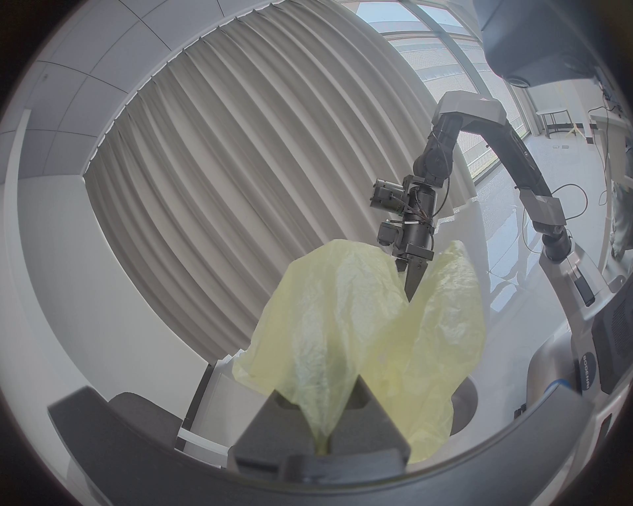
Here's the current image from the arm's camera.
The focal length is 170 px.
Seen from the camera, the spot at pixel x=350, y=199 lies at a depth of 1.25 metres.
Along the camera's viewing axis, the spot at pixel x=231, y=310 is 1.44 metres out.
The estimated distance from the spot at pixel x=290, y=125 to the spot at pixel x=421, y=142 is 1.12 metres.
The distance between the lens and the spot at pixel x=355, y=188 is 1.27 metres.
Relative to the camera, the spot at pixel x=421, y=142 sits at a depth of 1.18 metres.
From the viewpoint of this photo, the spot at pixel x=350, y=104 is 1.06 metres away.
